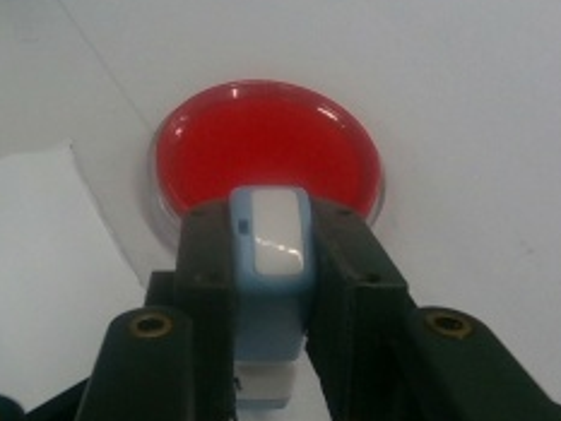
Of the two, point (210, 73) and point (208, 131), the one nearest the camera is point (208, 131).
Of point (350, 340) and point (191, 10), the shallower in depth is point (350, 340).
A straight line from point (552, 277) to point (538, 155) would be 0.06 metres long.
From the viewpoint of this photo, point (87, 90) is 0.21 metres away.
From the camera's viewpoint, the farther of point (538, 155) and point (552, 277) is point (538, 155).
